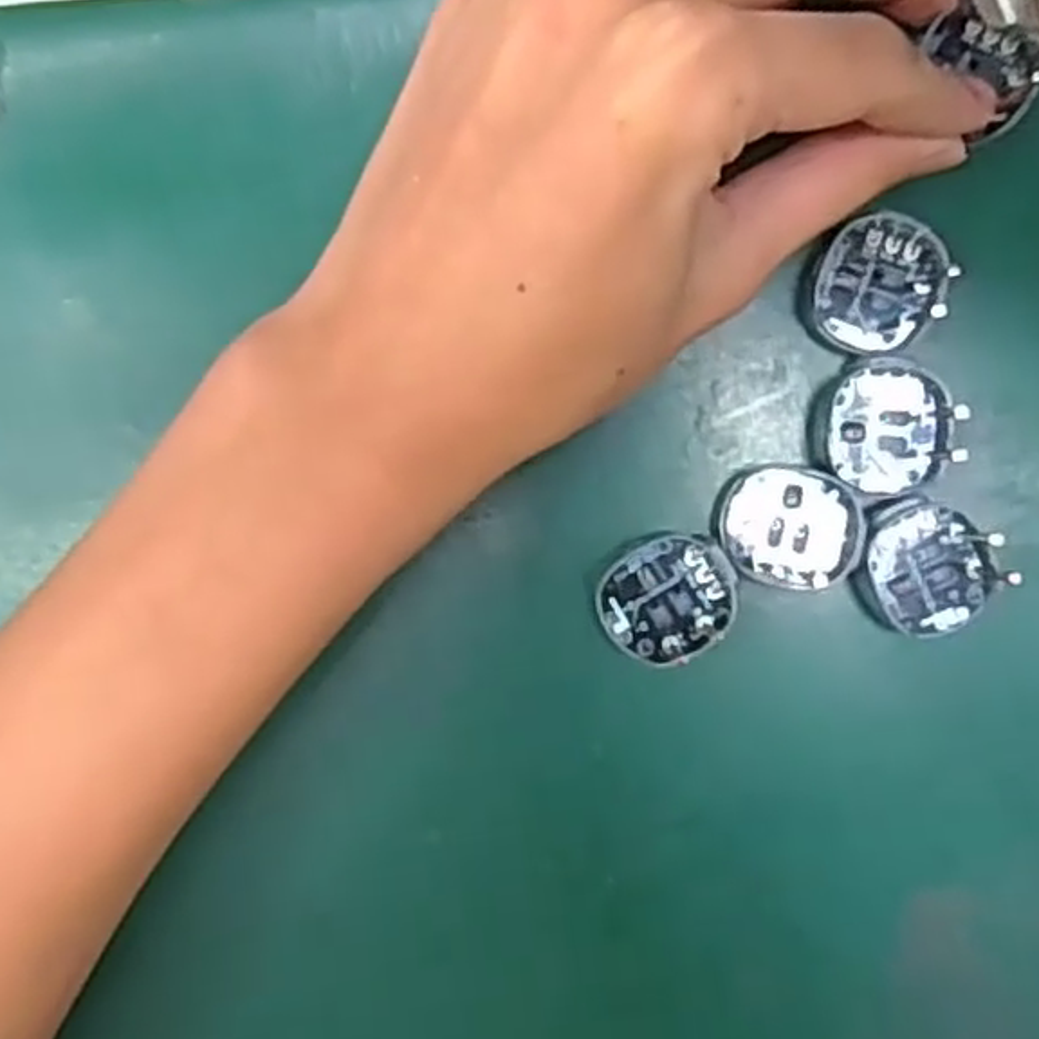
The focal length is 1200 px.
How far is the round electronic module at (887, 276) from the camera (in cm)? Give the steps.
Opposite edges: (803, 277), (958, 276)
Actual size ~ 3.2 cm
Size in pixels = sqrt((958 - 803)**2 + (277 - 276)**2) = 155 px
Distance = focal length * actual size / size in pixels = 1200 * 3.2 / 155 = 24.8 cm
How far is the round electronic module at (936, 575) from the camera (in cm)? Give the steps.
Opposite edges: (854, 576), (1020, 576)
Actual size ~ 3.4 cm
Size in pixels = 1020 - 854 = 166 px
Distance = focal length * actual size / size in pixels = 1200 * 3.4 / 166 = 24.6 cm
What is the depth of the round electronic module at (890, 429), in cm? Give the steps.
Opposite edges: (816, 416), (967, 416)
Actual size ~ 3.1 cm
Size in pixels = 967 - 816 = 151 px
Distance = focal length * actual size / size in pixels = 1200 * 3.1 / 151 = 24.6 cm
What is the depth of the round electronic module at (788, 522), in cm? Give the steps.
Opposite edges: (714, 529), (864, 529)
Actual size ~ 3.1 cm
Size in pixels = 864 - 714 = 150 px
Distance = focal length * actual size / size in pixels = 1200 * 3.1 / 150 = 24.8 cm
